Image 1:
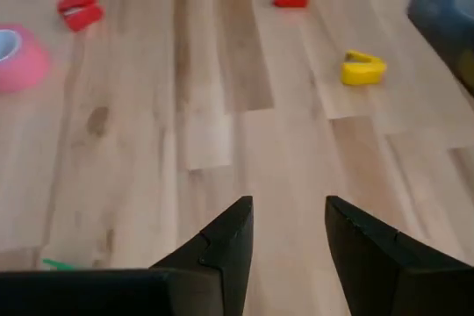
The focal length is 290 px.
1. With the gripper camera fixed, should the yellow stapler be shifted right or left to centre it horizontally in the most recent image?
Left.
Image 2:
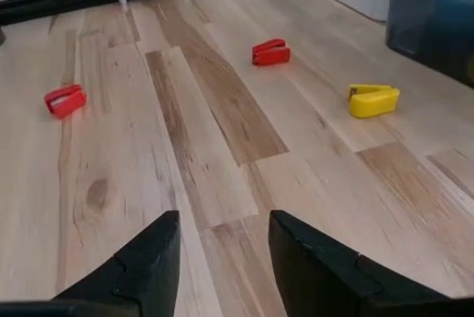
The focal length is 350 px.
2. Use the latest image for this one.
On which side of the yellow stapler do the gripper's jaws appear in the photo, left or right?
Left.
